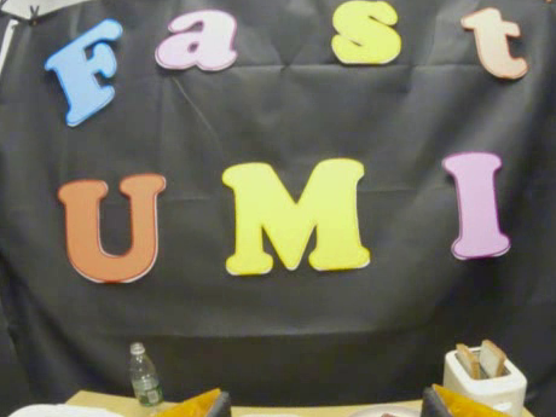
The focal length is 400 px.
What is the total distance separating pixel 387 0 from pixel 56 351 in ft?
5.251

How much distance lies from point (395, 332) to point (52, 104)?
122.7cm

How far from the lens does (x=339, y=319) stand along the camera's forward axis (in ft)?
3.134

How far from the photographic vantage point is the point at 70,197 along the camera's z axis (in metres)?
0.976

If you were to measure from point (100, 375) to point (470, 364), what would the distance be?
0.980 metres

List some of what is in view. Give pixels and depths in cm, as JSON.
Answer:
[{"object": "toaster", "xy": [486, 391], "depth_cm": 56.1}]

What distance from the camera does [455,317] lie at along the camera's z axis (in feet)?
3.090

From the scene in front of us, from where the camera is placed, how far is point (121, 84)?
1.024m

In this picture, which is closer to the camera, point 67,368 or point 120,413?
point 120,413

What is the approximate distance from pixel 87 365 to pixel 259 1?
132.8 centimetres

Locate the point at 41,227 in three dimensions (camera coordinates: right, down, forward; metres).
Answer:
(-0.674, 0.042, 0.956)

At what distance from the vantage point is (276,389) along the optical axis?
94.0 centimetres

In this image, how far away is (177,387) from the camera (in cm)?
94.7

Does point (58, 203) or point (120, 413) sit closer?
point (120, 413)

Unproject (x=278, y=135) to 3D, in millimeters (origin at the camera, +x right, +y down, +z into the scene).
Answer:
(-1, -219, 1023)

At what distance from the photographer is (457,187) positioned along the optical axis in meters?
0.979

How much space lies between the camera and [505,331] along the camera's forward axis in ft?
3.035

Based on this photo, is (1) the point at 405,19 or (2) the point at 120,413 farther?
(1) the point at 405,19
